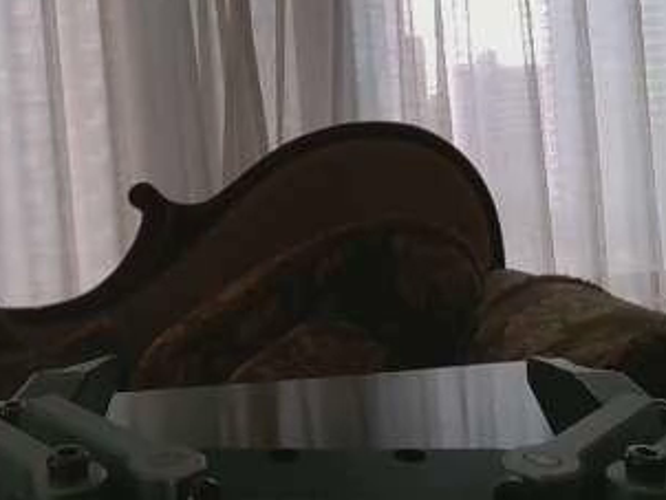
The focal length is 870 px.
How far off is point (508,285) from whoever took this picture, in m? Round it. Digits only.
Answer: 1.7
What's the straight distance from point (508,285) over to point (241,102), in m? Round it. Digits only.
Answer: 1.1
i need the depth for point (453,95)
I need it in m. Round it. Digits only.
Answer: 2.6
Camera distance of point (541,221), in m? Round it. Digits only.
Answer: 2.6
